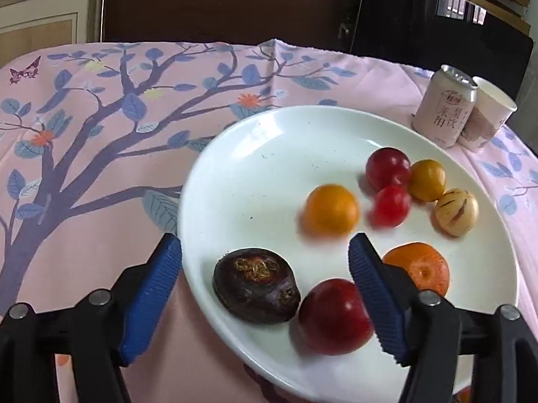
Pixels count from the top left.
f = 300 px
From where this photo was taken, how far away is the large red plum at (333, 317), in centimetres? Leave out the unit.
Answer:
12
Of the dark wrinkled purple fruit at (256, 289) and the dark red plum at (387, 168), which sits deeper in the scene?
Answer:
dark red plum
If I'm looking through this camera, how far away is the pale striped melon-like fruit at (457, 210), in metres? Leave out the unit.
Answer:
0.20
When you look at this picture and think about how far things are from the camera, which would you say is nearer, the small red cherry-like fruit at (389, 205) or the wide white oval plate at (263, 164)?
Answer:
small red cherry-like fruit
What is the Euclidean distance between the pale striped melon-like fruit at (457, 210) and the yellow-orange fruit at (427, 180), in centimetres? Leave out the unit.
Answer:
4
